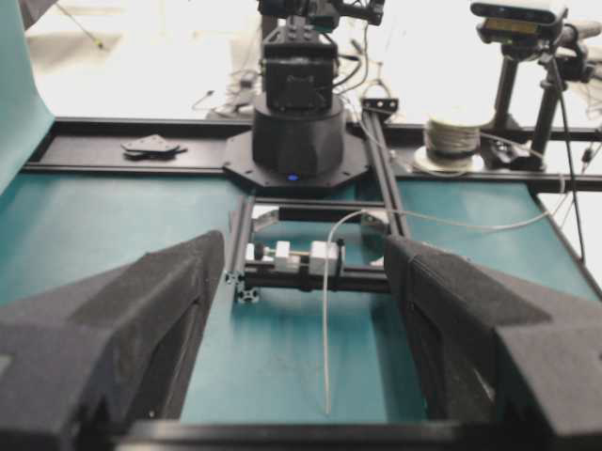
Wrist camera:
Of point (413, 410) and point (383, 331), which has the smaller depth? point (413, 410)
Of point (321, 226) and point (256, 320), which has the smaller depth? point (256, 320)
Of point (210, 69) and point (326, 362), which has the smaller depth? point (326, 362)
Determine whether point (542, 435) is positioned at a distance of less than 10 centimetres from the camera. yep
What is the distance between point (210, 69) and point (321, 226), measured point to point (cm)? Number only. 91
